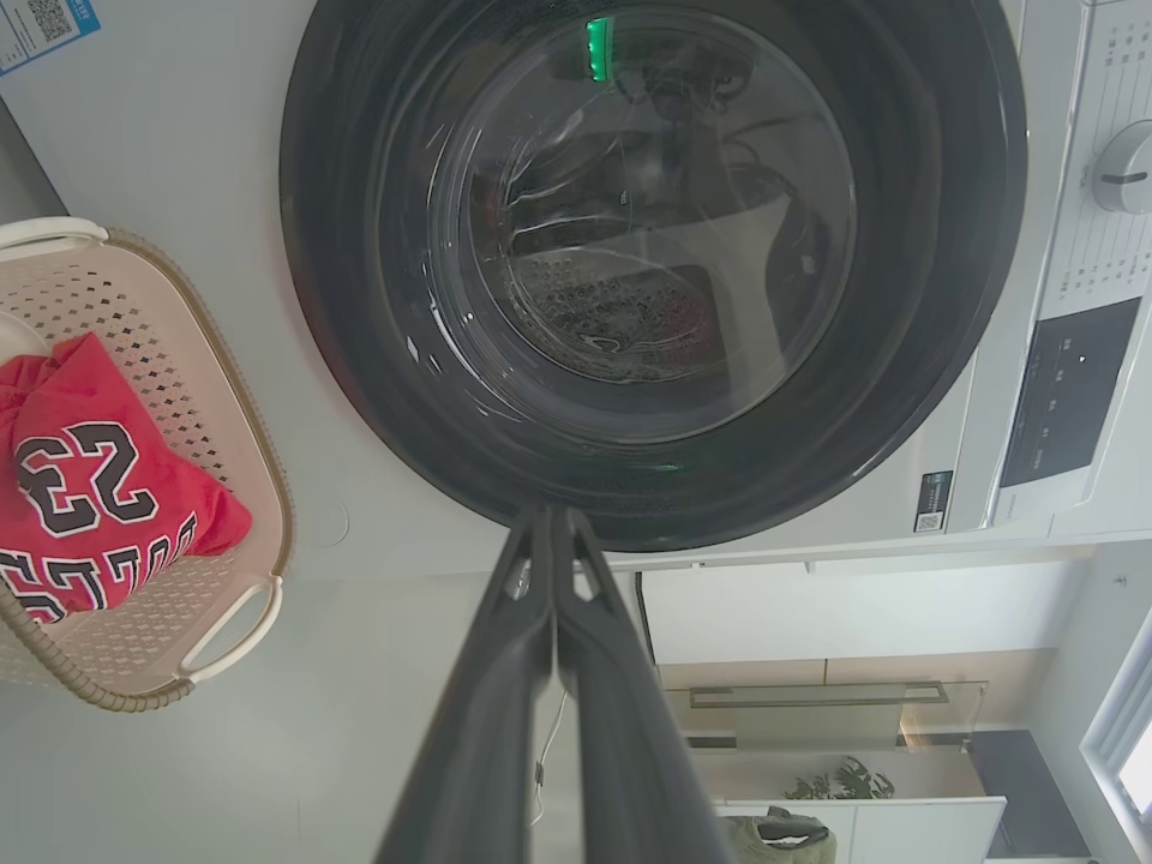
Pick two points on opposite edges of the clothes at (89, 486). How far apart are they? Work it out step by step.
Physical size ~ 18.4 cm
Opposite edges: (18, 357), (143, 585)
Apparent size = sqrt((143 - 18)**2 + (585 - 357)**2) = 260 px
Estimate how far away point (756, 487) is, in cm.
46.1
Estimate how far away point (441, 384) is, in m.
0.46
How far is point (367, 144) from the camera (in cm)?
36.9
